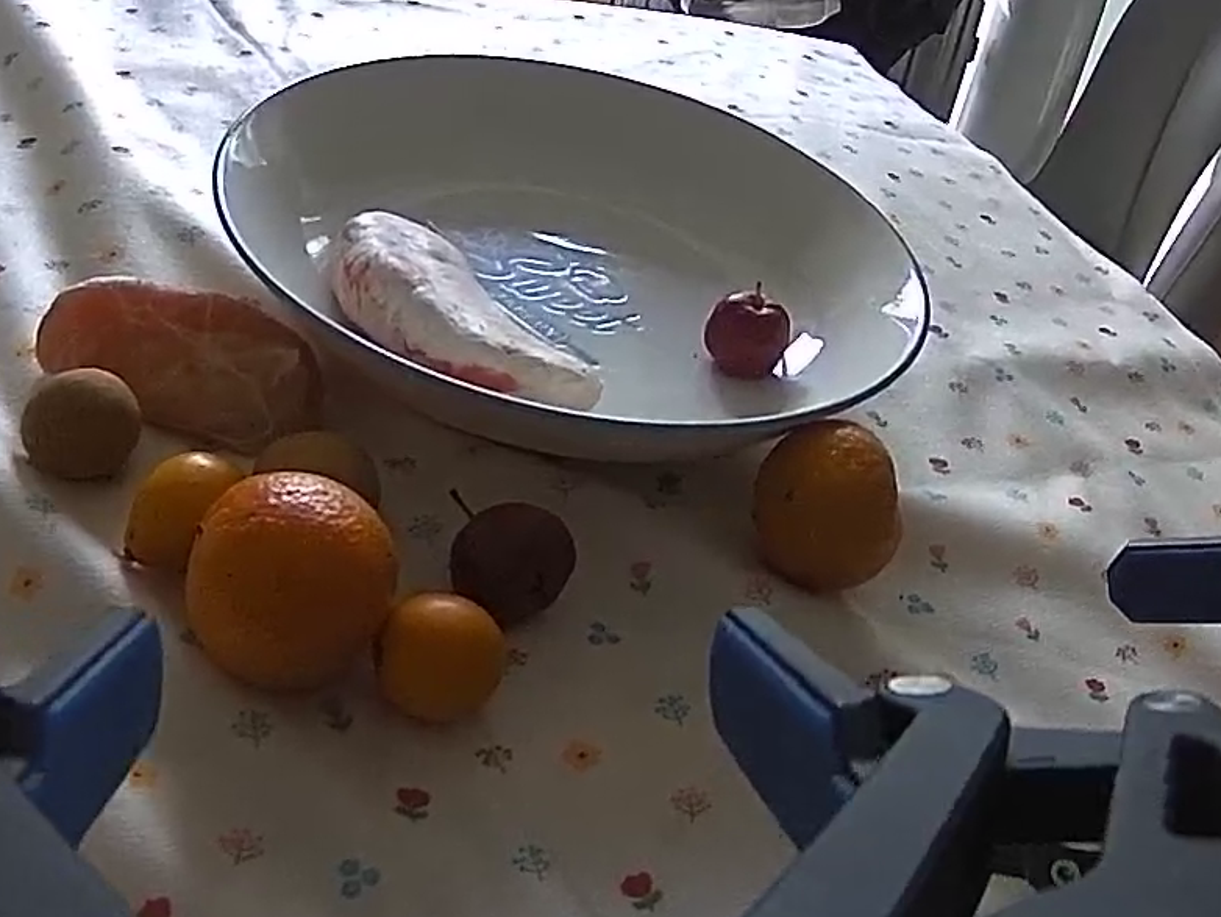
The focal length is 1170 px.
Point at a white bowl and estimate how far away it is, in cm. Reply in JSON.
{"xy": [597, 202], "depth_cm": 38.7}
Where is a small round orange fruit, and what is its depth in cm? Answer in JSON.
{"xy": [294, 561], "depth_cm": 20.4}
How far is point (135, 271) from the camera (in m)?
0.321
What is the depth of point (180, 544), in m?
0.233
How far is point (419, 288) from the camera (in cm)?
29.3
